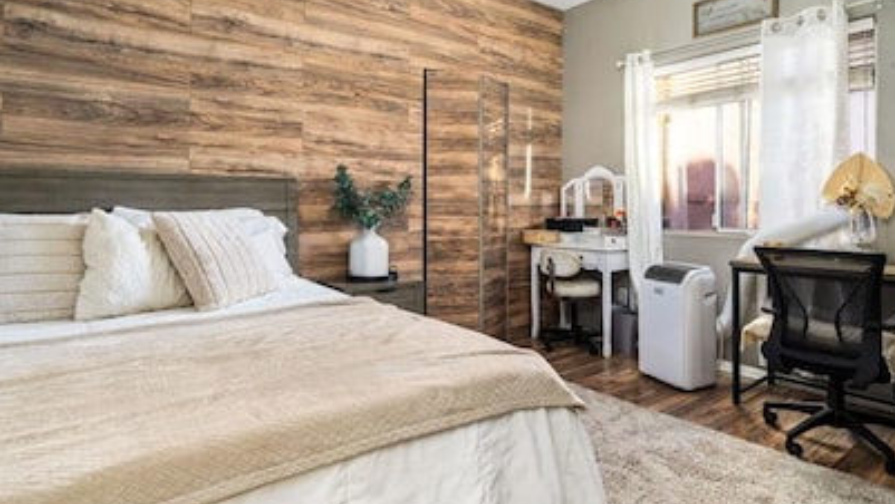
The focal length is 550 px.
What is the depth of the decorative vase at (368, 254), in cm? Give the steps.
Edge pixels: (368, 229), (368, 279)
True size: about 30.4 cm
Size in pixels = 279 - 229 = 50 px
Depth = focal length * true size / size in pixels = 550 * 30.4 / 50 = 334.4 cm
